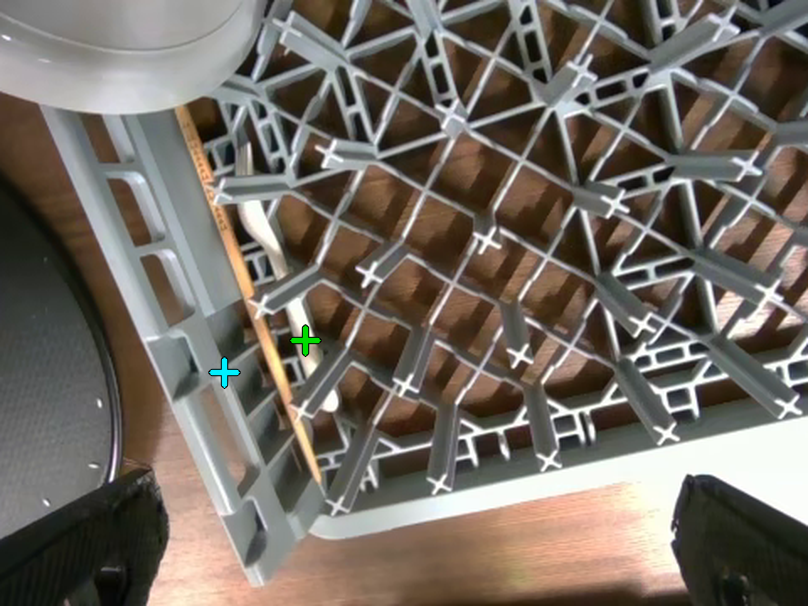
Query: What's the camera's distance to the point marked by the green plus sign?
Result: Estimated at 31.8 centimeters.
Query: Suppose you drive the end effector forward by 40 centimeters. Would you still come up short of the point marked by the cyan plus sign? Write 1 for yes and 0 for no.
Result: 0
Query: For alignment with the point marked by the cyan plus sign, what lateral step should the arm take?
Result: It comes to 10.7 centimeters left.
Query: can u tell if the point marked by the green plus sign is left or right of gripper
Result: My answer: left.
